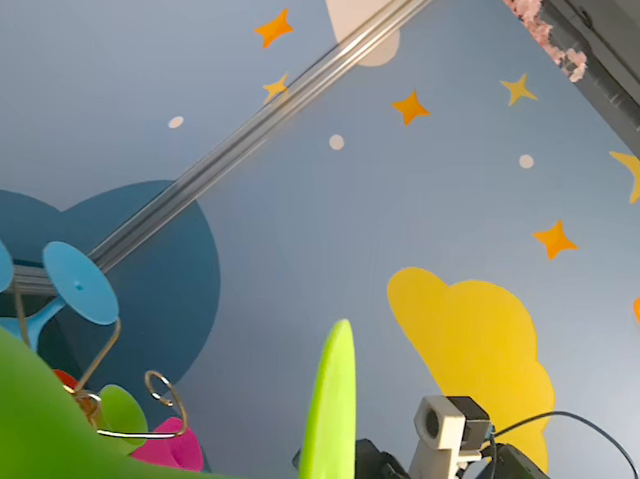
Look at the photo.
Operator: Would you say pixel (239, 443) sits under 65 inches away from the camera? Yes or no?
Robot: yes
Operator: distance from camera to pixel (184, 356) in inches? Number only.
Robot: 37.8
Operator: Camera-to-pixel (406, 130) range in inches? Number only.
Robot: 36.2
Operator: Estimate the camera's range to pixel (339, 187). Give it in inches. Number only.
Robot: 36.7
Operator: What's the camera's distance to pixel (395, 396) in inches? Number only.
Robot: 35.2
